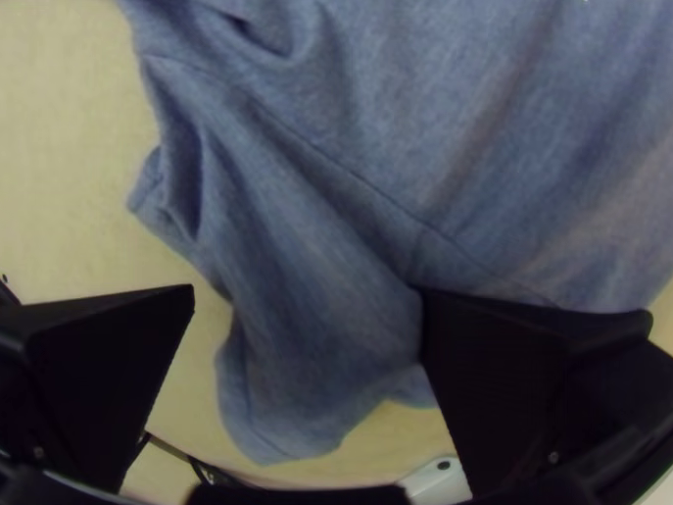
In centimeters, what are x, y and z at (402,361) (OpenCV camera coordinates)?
(2.2, 3.7, 10.8)

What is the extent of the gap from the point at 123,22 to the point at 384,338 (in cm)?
14.7

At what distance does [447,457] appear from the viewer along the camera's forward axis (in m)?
0.159

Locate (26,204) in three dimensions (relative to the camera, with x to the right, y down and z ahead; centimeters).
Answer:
(-16.0, -1.9, 11.8)

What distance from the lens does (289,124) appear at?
0.288ft

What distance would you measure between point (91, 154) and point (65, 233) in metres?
0.047

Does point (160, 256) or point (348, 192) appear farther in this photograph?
point (160, 256)

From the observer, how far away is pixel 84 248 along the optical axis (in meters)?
0.124

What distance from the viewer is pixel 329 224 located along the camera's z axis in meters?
0.094

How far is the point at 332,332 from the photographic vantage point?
10.8 cm

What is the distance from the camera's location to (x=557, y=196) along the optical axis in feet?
0.321

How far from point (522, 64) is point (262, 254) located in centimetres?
10.3

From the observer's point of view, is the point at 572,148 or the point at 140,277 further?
the point at 140,277

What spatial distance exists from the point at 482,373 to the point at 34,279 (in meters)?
0.221

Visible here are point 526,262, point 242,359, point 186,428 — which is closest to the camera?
point 526,262

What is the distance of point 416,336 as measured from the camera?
0.342ft

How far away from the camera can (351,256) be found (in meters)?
0.097

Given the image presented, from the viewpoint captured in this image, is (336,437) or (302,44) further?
(336,437)

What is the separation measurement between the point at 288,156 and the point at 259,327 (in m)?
0.056

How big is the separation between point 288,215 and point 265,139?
22 mm

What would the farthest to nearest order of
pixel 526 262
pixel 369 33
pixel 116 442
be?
pixel 526 262 → pixel 369 33 → pixel 116 442

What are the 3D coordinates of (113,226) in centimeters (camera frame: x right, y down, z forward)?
(-9.3, -0.9, 11.8)

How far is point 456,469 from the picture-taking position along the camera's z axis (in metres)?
0.162
